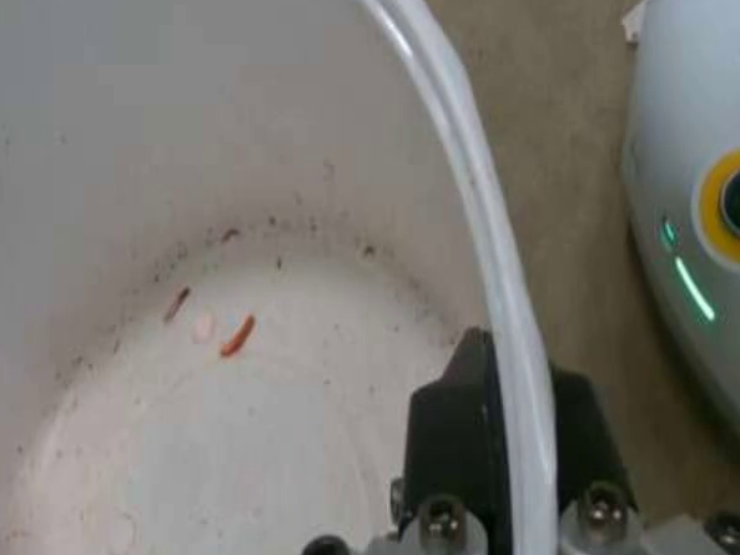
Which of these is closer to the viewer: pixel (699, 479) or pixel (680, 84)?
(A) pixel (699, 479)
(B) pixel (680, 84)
B
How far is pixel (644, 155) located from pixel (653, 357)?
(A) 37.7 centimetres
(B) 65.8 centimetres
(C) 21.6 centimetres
C
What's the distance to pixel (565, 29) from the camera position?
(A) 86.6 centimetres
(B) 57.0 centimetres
A
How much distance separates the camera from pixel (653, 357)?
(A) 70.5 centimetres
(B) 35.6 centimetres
A
